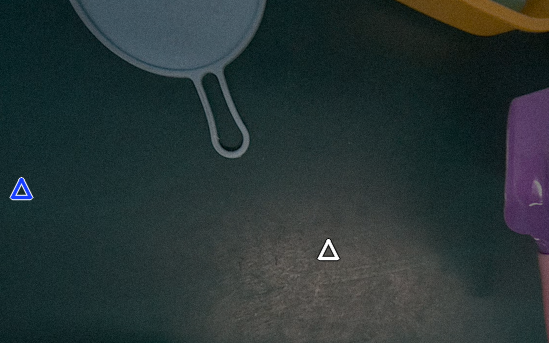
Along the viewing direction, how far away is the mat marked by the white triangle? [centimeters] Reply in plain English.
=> Estimated at 26.1cm.
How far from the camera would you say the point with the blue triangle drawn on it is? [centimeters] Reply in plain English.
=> Approximately 26.2cm.
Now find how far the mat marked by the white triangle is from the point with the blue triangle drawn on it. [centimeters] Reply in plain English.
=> Straight line: 21.9cm.
